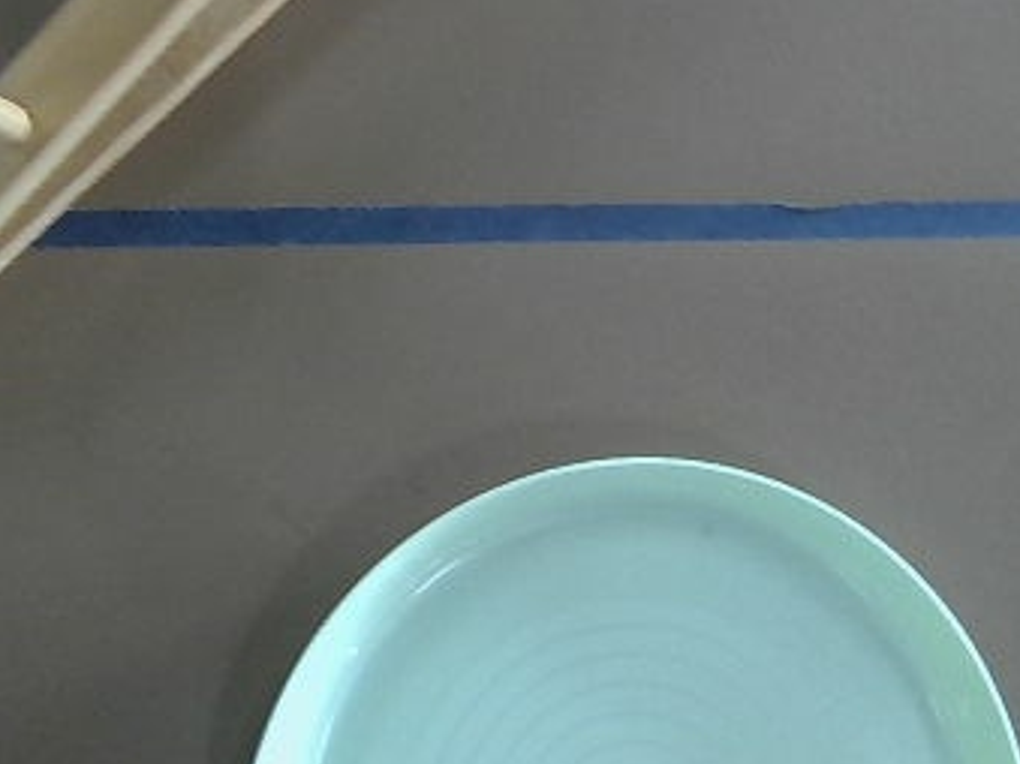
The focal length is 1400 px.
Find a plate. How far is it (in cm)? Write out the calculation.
Location: (642, 693)
Endpoints: (284, 694), (997, 694)
Size in pixels = 997 - 284 = 713 px
True size ≈ 16.9 cm
Depth = focal length × true size / size in pixels = 1400 × 16.9 / 713 = 33.2 cm
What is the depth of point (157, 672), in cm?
33.9
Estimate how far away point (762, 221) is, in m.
0.363
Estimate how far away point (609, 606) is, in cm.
34.2
